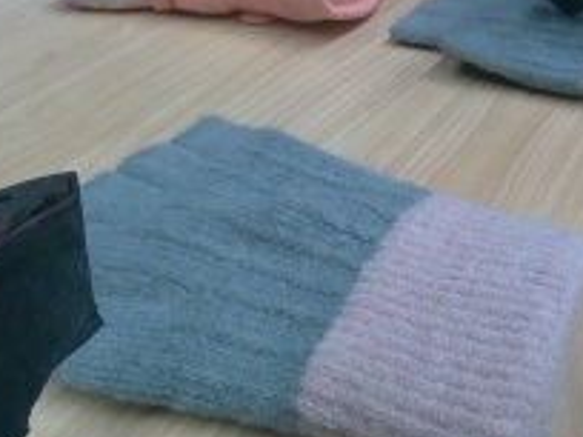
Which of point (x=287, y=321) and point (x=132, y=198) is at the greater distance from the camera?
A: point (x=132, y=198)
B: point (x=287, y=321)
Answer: A
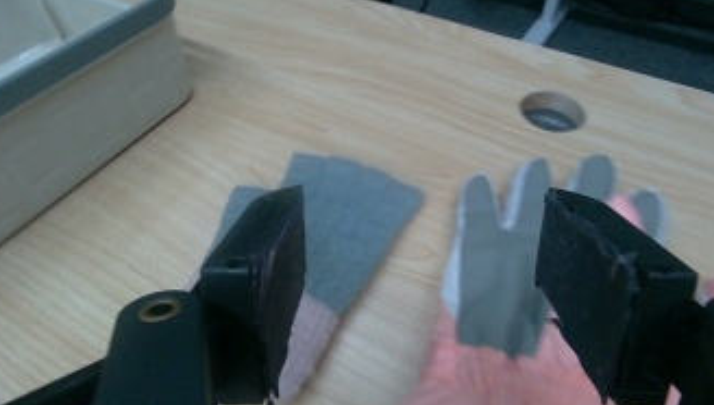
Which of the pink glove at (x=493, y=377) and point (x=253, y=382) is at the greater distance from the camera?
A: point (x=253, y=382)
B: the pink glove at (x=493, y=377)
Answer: B
